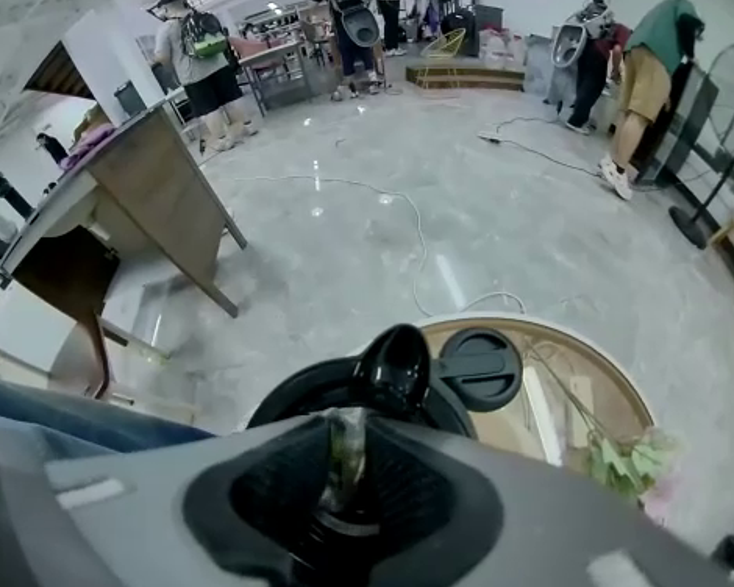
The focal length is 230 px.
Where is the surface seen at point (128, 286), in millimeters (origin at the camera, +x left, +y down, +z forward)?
(1179, -46, 842)

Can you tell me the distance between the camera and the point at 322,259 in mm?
1028

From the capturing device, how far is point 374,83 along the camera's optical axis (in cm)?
231.2

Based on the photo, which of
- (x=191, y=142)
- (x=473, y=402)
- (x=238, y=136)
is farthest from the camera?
(x=191, y=142)

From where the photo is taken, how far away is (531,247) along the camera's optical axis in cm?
94.2

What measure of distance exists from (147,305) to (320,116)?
233.4 centimetres

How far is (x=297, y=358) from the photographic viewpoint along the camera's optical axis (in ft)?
2.62

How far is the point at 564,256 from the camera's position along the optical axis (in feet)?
2.95

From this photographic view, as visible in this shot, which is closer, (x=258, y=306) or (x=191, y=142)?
(x=258, y=306)

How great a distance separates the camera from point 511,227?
1.01 m

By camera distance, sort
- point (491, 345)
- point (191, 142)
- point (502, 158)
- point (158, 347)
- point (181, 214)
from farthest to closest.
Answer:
point (191, 142) > point (502, 158) > point (158, 347) > point (181, 214) > point (491, 345)

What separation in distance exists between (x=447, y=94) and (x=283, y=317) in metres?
2.96

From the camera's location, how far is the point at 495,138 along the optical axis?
1497 mm

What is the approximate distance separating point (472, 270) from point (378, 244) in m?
0.41

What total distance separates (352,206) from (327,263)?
15.19 inches

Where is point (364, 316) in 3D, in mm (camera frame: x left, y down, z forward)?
(8, 83, 861)

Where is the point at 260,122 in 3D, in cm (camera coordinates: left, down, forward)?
(126.9, -212.1, 235.7)

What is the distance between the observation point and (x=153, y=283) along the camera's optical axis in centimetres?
108.3

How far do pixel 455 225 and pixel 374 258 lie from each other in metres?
0.42

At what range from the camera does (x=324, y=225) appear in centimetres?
114.9

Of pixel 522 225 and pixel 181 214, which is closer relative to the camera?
pixel 181 214

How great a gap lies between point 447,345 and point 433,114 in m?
2.35

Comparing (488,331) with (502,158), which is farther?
(502,158)
